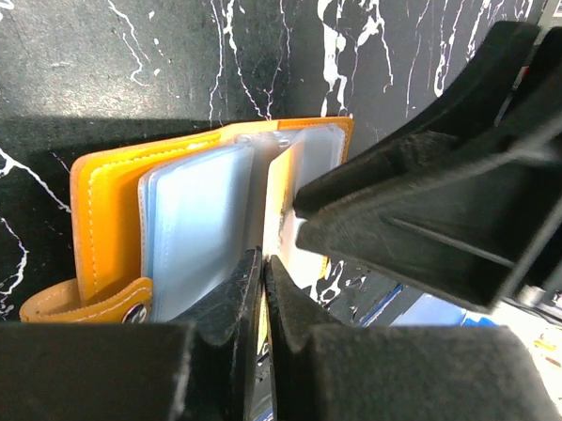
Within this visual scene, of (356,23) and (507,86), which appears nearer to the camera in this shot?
(507,86)

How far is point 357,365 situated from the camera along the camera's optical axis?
0.032 metres

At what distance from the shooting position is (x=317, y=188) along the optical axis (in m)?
0.172

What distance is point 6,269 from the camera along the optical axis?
10.7cm

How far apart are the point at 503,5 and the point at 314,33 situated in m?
0.247

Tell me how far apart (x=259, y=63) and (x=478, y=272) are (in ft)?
0.399

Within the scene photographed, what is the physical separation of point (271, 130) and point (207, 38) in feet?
0.160

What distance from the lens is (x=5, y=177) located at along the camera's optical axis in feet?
0.323

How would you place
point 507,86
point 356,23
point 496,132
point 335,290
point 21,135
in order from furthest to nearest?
point 335,290
point 356,23
point 507,86
point 496,132
point 21,135

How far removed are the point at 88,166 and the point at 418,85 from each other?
234 millimetres

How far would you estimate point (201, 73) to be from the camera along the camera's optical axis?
13.2 centimetres

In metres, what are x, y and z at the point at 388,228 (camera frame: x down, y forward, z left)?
(0.007, 0.147, -0.042)

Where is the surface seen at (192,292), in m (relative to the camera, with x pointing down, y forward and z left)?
(0.029, 0.128, 0.031)

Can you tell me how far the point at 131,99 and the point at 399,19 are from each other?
0.544 ft

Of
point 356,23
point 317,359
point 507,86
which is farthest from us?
point 356,23

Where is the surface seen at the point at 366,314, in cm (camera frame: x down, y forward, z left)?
(10.3, 36.8, -8.5)

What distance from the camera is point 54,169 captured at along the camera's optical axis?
10.7 centimetres

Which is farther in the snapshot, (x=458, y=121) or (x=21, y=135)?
(x=458, y=121)

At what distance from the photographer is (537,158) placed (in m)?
0.121

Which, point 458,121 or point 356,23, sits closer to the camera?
point 458,121

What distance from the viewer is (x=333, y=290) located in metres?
0.285

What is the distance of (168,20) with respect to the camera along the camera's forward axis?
0.380ft

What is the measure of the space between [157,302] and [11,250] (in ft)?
0.151
